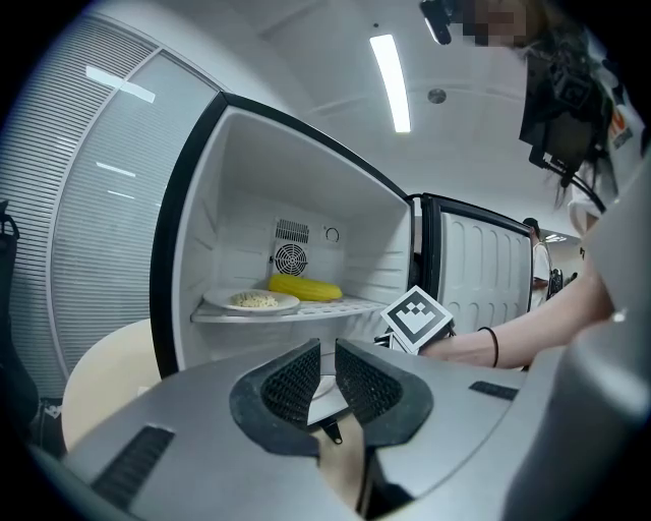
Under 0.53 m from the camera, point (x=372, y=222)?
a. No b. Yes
b.
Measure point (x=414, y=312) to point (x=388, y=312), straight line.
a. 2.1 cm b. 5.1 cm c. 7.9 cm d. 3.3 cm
d.
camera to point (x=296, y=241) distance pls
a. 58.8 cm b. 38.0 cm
b.
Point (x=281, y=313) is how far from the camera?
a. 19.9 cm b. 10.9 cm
a.
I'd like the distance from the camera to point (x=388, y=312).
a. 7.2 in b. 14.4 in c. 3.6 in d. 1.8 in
a.
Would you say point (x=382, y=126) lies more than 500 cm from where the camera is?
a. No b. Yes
a.
